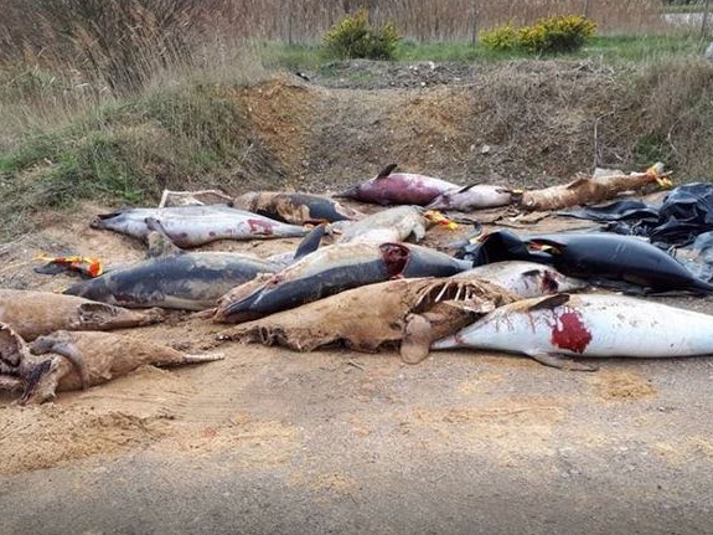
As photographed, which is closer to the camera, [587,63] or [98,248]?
[98,248]

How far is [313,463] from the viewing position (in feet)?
11.9

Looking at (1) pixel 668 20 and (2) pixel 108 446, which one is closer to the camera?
(2) pixel 108 446

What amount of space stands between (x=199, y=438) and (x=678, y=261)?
419 cm

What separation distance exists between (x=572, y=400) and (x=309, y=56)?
11609mm

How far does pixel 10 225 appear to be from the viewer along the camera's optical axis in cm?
714

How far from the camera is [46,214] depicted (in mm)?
7381

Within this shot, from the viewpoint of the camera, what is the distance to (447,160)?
996 centimetres

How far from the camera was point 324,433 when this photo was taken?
3.88m

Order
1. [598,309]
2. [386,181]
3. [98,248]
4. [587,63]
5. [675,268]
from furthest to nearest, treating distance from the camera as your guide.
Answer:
[587,63] > [386,181] > [98,248] > [675,268] > [598,309]

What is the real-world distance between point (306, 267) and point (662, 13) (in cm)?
1395

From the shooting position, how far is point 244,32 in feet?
41.9

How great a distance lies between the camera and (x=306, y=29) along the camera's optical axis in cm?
1704

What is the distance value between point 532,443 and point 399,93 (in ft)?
25.9

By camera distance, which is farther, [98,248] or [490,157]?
[490,157]

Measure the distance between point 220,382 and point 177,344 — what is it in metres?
0.67

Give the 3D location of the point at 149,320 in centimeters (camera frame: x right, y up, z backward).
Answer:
(-151, -39, -542)

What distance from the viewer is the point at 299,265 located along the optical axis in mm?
5373

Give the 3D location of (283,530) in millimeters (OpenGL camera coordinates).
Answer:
(-313, -1121, -3196)

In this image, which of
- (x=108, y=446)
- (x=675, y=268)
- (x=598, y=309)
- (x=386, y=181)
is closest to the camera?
(x=108, y=446)

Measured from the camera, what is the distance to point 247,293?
5326 mm

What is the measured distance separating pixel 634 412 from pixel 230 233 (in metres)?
4.28

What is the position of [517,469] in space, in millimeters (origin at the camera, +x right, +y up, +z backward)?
(749, -942, -3551)
